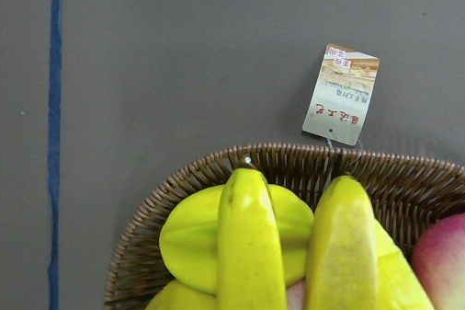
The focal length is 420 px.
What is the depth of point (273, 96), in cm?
33.4
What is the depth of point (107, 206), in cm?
33.5
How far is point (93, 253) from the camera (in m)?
0.33
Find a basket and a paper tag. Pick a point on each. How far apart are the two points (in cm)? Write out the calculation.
Basket: at (413, 191), depth ≈ 30.6 cm
Paper tag: at (342, 93), depth ≈ 32.3 cm
Gap across the image ≈ 8.6 cm
Depth gap = 32.3 − 30.6 = 1.7 cm
Straight-line distance = √(gap across the image² + depth gap²) = √(8.6² + 1.7²) = 8.8 cm
